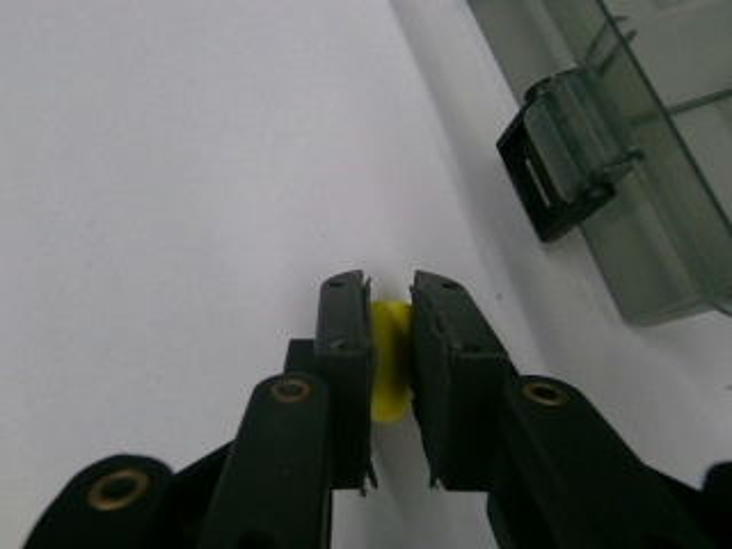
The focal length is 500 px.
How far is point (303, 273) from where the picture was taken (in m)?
0.12

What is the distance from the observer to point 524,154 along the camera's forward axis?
4.33 inches

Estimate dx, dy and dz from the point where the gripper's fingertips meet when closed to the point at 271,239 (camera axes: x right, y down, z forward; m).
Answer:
(-0.026, -0.015, 0.008)

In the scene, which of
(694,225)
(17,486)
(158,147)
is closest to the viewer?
(694,225)

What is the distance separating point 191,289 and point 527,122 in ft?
0.27

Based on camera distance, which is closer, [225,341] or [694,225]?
[694,225]

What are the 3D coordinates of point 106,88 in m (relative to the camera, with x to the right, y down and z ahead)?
(-0.071, -0.051, 0.131)

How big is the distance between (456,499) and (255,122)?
102 mm

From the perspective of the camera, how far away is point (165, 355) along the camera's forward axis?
113mm

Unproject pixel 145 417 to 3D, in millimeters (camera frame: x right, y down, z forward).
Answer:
(-50, 32, 110)

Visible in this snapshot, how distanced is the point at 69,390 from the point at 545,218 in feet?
0.38

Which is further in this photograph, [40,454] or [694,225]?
[40,454]

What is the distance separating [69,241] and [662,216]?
12.8cm

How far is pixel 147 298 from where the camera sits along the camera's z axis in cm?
11.6

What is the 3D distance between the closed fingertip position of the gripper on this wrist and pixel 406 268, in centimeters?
1.2

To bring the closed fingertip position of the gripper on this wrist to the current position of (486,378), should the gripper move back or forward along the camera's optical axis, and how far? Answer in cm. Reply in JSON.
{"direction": "back", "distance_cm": 4.4}

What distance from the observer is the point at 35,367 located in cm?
11.2

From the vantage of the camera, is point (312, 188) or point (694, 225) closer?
point (694, 225)

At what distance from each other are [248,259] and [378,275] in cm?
3.2

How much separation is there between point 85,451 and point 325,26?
0.12 m

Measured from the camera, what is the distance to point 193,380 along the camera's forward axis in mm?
112

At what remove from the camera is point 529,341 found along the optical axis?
11.4cm

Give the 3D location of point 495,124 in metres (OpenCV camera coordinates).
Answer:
(0.033, -0.038, 0.128)

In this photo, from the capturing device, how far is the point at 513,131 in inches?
4.34

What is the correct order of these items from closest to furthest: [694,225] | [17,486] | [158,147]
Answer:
[694,225] < [17,486] < [158,147]

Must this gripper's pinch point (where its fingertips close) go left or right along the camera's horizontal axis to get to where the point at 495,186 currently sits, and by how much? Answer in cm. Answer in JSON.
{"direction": "right", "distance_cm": 2.9}

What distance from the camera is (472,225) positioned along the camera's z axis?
0.12 meters
